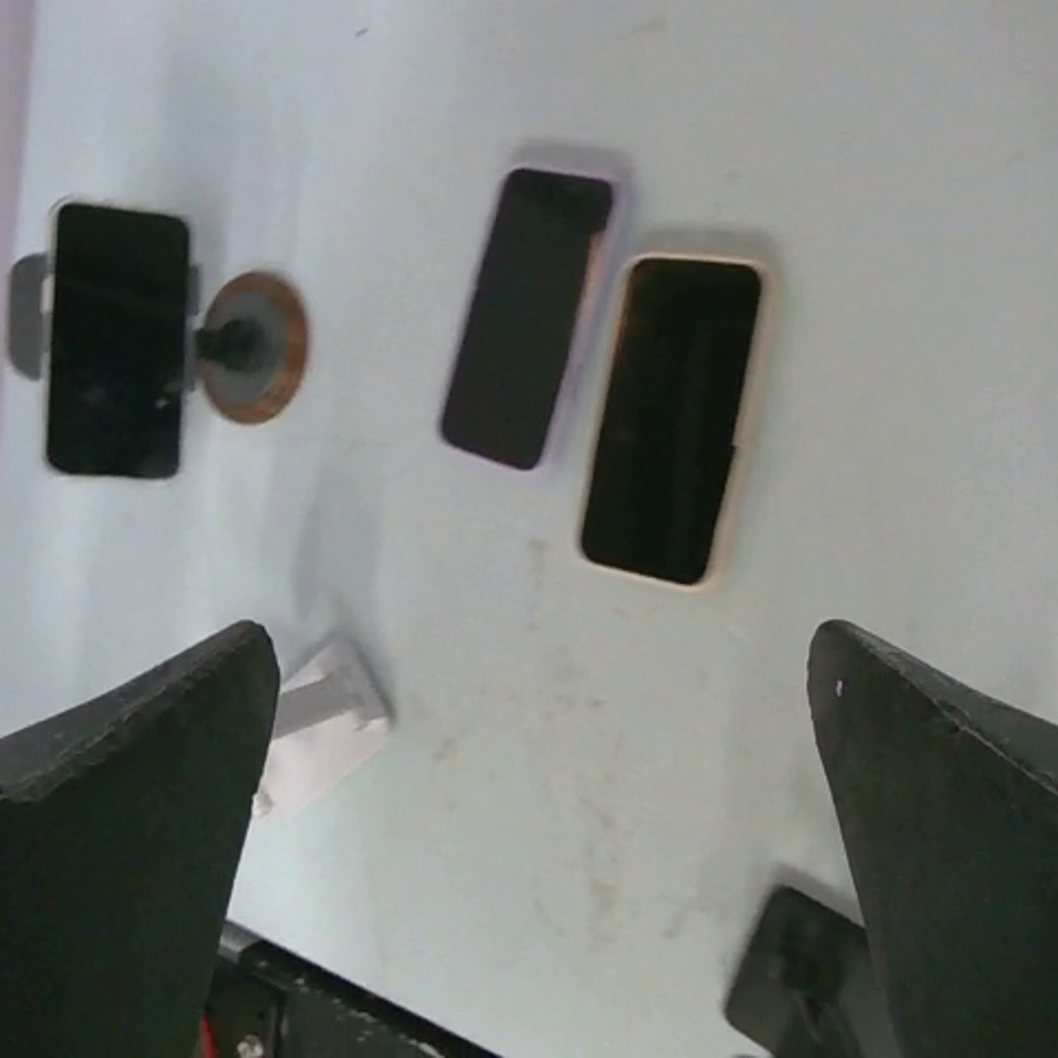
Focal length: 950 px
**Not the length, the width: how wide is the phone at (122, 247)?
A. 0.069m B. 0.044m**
A. 0.069m

